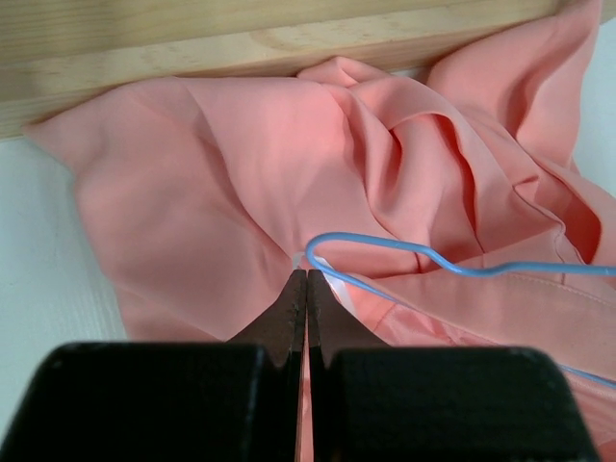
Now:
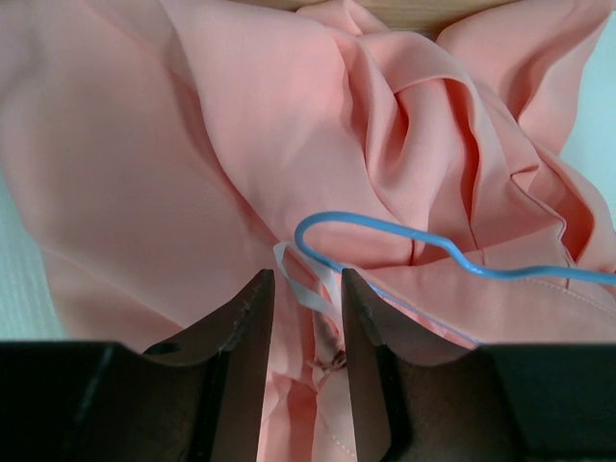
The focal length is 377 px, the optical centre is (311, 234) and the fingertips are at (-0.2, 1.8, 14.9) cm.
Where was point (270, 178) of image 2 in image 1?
[285, 213]
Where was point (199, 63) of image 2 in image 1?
[221, 130]
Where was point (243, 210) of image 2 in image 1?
[264, 240]
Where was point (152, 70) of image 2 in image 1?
[187, 141]
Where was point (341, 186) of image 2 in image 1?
[345, 214]
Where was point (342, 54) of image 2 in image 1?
[339, 104]
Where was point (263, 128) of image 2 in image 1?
[276, 174]
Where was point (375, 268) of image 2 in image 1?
[383, 277]
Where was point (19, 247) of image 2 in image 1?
[98, 286]
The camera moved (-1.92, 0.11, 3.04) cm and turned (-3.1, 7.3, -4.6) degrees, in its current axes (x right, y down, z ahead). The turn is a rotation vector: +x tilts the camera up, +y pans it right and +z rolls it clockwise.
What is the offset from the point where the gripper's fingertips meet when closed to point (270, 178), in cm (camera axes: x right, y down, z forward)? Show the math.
In image 1: (285, 213)
Lens distortion: small
With the camera's turn undone = (285, 213) rotated by (3.1, -7.3, 4.6) degrees = (238, 188)
Parallax in x = 238 − 270 = -32 px
Pixels from centre = 238 − 311 = -73 px
Depth = (focal length × move right − pixels from centre × move ahead) / parallax = (377 × (-1.92) − (-73) × 3.04) / (-32) = (-723.84 − (-221.92)) / (-32) = -501.92 / (-32) = 15.7 cm
Right of the camera = (x − centre x) × depth / focal length = (270 − 311) × 15.7 / 377 = -1.7 cm
Down from the camera = (y − centre y) × depth / focal length = (178 − 234) × 15.7 / 377 = -2.3 cm
Offset = (right, down, depth) − fingertips = (-1.7, -2.3, 15.7) − (-0.2, 1.8, 14.9) = (-1.5, -4.1, 0.8) cm
Is that point where the fingertips would close? no
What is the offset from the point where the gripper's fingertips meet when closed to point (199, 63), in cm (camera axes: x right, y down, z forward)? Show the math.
In image 1: (221, 130)
Lens distortion: small
With the camera's turn undone = (221, 130) rotated by (3.1, -7.3, 4.6) degrees = (176, 94)
Parallax in y = 94 − 63 = 31 px
Pixels from centre = 94 − 234 = -140 px
Depth = (focal length × move down − pixels from centre × move ahead) / parallax = (377 × 0.11 − (-140) × 3.04) / 31 = (41.47 − (-425.6)) / 31 = 467.07 / 31 = 15.1 cm
Right of the camera = (x − centre x) × depth / focal length = (199 − 311) × 15.1 / 377 = -4.5 cm
Down from the camera = (y − centre y) × depth / focal length = (63 − 234) × 15.1 / 377 = -6.8 cm
Offset = (right, down, depth) − fingertips = (-4.5, -6.8, 15.1) − (-0.2, 1.8, 14.9) = (-4.3, -8.6, 0.2) cm
Is that point where the fingertips would close? no
